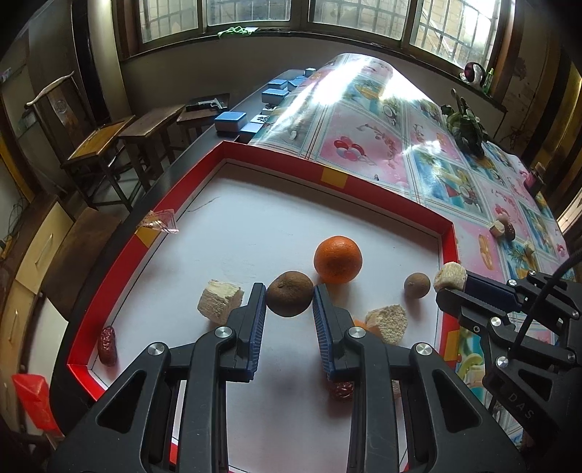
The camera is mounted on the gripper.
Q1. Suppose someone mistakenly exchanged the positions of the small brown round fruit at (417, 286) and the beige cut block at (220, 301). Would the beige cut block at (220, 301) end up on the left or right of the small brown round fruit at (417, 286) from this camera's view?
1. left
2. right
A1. 2. right

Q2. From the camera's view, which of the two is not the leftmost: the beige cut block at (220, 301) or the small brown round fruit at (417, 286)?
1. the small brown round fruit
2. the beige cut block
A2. 1. the small brown round fruit

